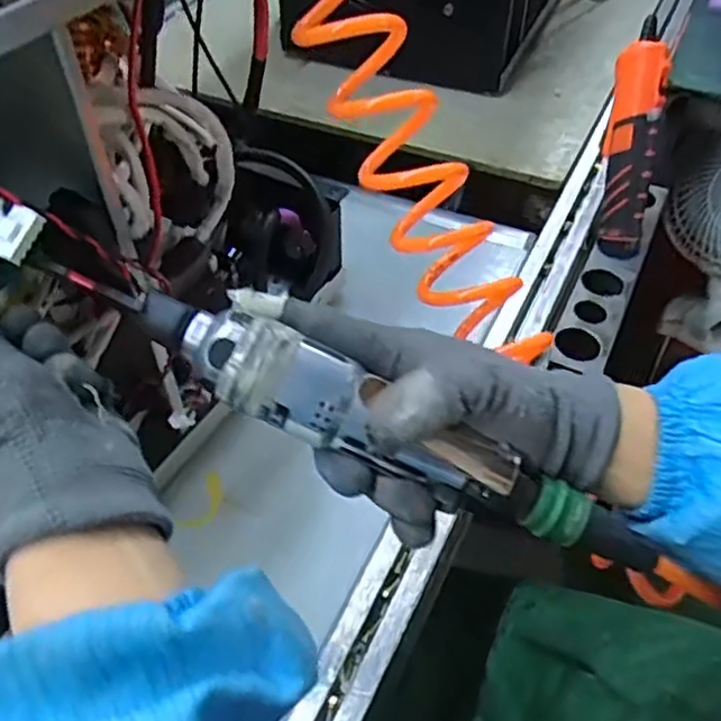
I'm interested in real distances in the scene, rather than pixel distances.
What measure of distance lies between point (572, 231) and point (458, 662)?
404mm

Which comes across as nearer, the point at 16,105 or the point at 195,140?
the point at 16,105

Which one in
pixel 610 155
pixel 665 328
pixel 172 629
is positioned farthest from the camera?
pixel 665 328

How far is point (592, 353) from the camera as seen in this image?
2.039 feet

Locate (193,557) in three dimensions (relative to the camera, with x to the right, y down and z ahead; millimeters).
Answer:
(-125, 147, 540)

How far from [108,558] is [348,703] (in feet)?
0.783

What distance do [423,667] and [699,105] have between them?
0.695 metres

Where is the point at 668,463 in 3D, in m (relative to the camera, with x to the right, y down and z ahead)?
(0.141, 0.047, 0.330)

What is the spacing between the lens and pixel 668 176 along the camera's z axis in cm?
95.6

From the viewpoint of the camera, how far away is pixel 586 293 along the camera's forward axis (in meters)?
0.670

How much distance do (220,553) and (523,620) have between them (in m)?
0.245

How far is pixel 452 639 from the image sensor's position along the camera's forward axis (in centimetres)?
59.0

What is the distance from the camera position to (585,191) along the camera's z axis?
751mm

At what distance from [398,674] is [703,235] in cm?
72.3

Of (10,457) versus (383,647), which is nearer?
(10,457)

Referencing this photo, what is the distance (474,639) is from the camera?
590 mm

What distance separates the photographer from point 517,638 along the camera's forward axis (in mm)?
568

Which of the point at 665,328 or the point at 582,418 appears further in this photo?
the point at 665,328

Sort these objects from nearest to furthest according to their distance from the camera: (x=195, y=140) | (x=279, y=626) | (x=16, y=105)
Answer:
(x=279, y=626), (x=16, y=105), (x=195, y=140)

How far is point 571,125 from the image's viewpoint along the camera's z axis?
0.808m

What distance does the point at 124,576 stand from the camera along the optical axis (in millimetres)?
237

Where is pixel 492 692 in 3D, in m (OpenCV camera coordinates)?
(0.103, 0.259, 0.564)

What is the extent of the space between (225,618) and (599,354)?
48.1 centimetres
